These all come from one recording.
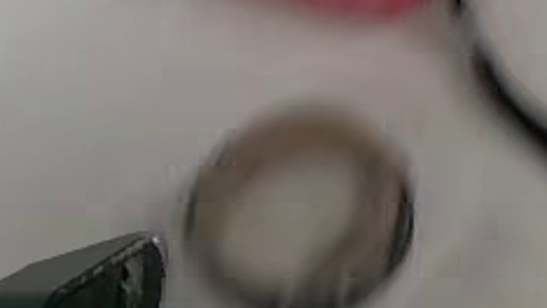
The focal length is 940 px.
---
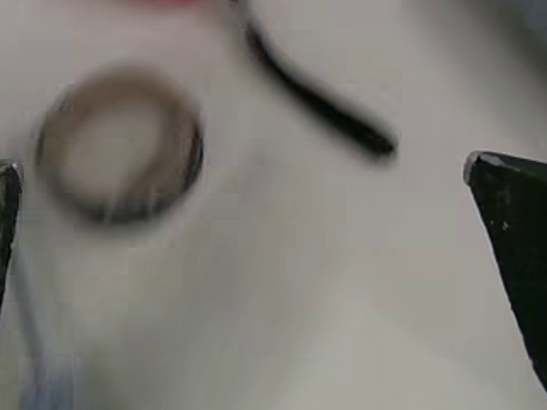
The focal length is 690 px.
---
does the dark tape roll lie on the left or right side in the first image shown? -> right
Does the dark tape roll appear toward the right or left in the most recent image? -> left
